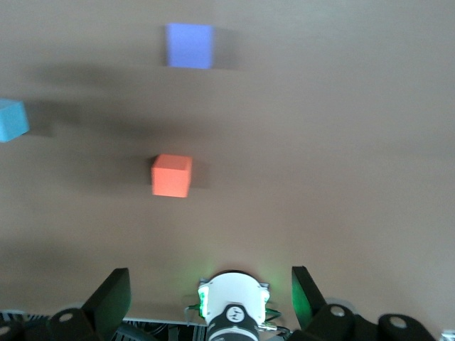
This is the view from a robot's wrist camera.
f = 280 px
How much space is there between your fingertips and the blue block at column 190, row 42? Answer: My estimate: 13.7in.
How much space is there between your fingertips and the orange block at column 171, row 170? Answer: My estimate: 14.5in.
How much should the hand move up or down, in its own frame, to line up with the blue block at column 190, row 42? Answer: It's 8.7in up in the gripper's frame.
